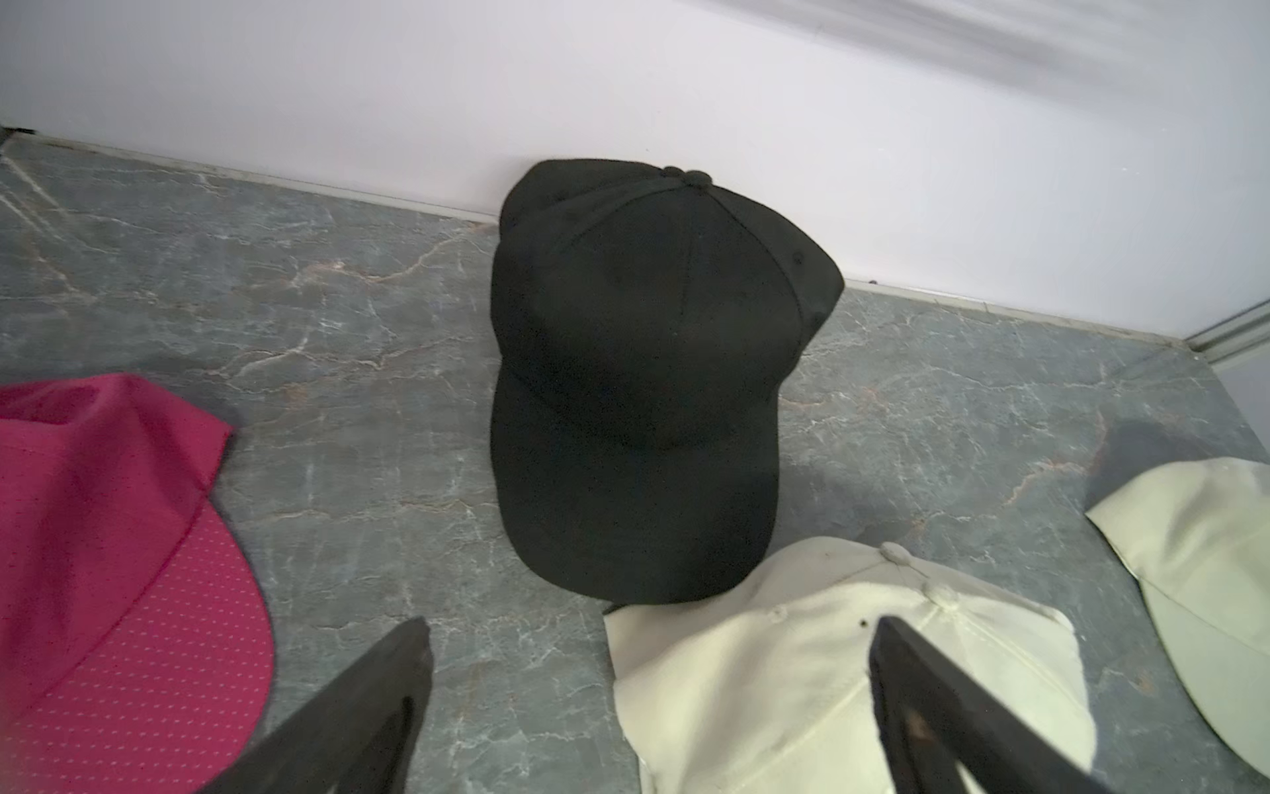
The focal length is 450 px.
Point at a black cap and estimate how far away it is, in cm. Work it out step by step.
Position in the image: (663, 296)
Endpoints: (573, 590), (695, 171)
Size in the image = √((695 − 573)² + (590 − 171)²) = 436 px
Real size ≈ 22.0 cm
Depth = focal length × real size / size in the image = 450 × 22.0 / 436 = 22.7 cm
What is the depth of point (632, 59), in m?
0.303
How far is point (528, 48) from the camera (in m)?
0.296
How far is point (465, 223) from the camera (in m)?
0.352
